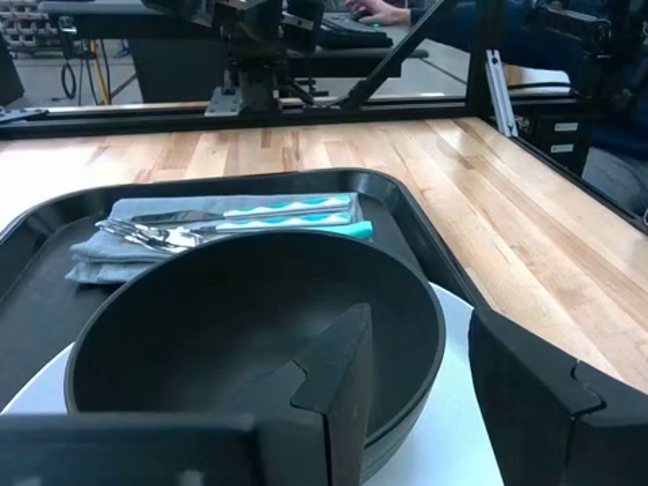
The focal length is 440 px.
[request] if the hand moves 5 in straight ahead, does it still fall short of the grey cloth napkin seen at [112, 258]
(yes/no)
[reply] Yes
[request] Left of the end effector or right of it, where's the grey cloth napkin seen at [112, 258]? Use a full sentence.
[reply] For alignment with the grey cloth napkin seen at [112, 258], the direction of travel is left.
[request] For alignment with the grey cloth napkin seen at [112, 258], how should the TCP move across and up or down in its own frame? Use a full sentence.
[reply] To line the gripper up with the grey cloth napkin seen at [112, 258] in its own frame, it should move 8.8 in to the left and 2.8 in down.
